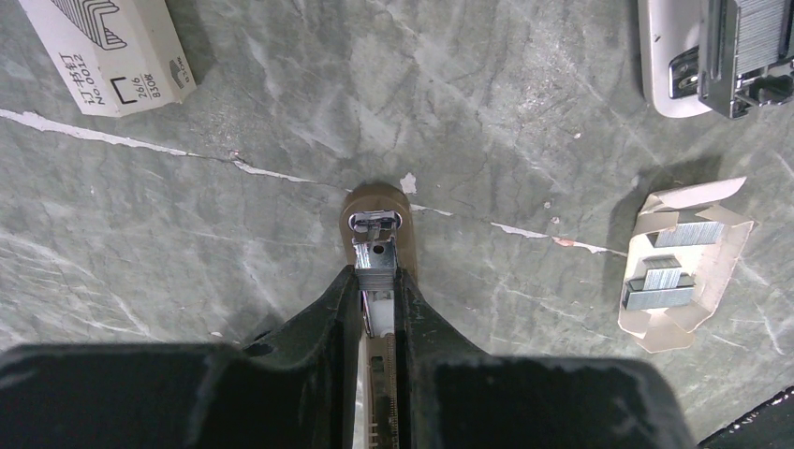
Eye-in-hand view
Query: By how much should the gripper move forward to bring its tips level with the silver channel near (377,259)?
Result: 0.3 inches
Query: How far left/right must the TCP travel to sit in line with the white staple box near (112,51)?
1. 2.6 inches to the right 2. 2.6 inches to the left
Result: 2
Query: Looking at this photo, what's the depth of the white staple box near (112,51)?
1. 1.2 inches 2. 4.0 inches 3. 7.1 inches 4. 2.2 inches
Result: 2
